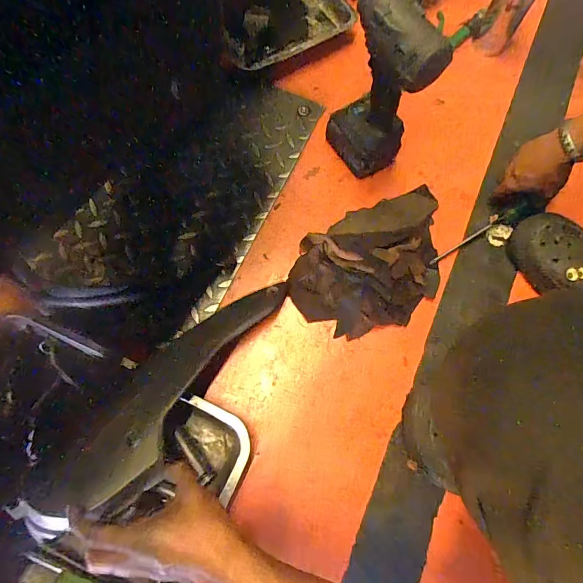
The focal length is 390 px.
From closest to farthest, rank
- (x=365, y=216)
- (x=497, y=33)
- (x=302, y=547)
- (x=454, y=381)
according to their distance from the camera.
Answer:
(x=302, y=547), (x=454, y=381), (x=365, y=216), (x=497, y=33)

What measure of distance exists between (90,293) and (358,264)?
37.3 centimetres

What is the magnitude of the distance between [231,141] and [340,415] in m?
0.46

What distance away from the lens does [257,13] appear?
69.8cm

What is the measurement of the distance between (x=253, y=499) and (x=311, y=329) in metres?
0.24

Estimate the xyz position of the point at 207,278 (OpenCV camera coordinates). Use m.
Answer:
(-0.128, -0.020, 0.589)

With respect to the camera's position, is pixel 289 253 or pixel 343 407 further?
pixel 289 253

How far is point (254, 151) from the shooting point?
0.64 m

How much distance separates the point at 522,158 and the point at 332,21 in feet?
1.50

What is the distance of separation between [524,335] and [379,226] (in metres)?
0.26

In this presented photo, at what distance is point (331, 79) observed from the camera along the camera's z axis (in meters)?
0.68

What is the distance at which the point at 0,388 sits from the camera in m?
0.50

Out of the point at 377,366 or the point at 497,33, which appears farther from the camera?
the point at 497,33

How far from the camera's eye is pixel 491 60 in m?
0.75

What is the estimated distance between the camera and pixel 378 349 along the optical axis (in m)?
0.57

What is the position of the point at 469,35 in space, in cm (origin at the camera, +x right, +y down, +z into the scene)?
(33.8, -48.5, 73.5)

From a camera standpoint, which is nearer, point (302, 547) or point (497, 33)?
point (302, 547)

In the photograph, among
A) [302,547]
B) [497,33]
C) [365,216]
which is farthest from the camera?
[497,33]

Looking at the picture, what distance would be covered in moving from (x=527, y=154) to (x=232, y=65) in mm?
480

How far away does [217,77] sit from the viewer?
63.8 cm

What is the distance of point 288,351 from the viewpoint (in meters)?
0.56

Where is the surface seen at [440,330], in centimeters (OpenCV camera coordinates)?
(22.3, 5.8, 57.8)

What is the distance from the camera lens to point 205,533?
0.35m
